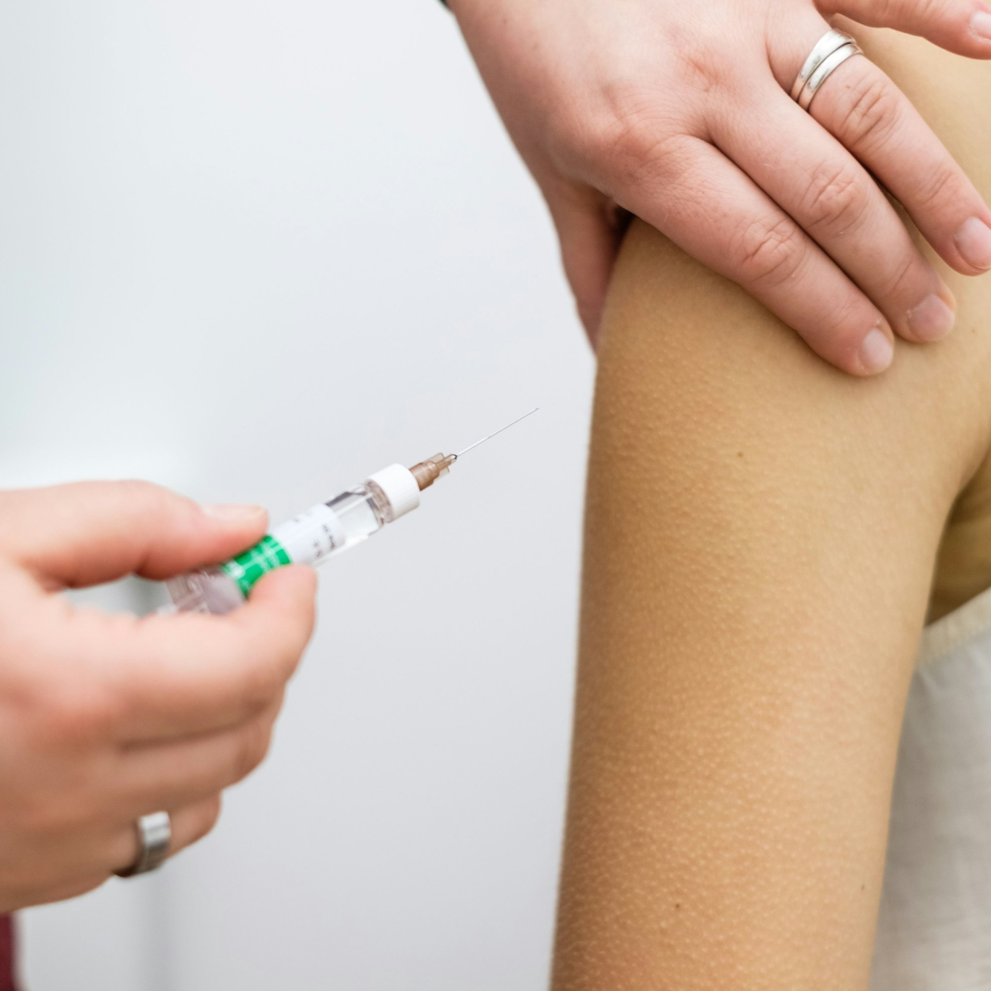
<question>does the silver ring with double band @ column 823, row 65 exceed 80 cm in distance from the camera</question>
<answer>no</answer>
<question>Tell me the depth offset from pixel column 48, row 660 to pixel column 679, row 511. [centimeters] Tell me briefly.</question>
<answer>It's 6.3 cm farther away.</answer>
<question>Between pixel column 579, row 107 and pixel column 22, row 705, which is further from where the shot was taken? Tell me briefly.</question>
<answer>Pixel column 579, row 107 sits farther back.</answer>
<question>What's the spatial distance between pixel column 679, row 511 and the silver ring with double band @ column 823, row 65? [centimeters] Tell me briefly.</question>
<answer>11.1 cm</answer>
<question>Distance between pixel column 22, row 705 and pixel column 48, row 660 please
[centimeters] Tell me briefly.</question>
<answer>Somewhere around 1.0 cm.</answer>
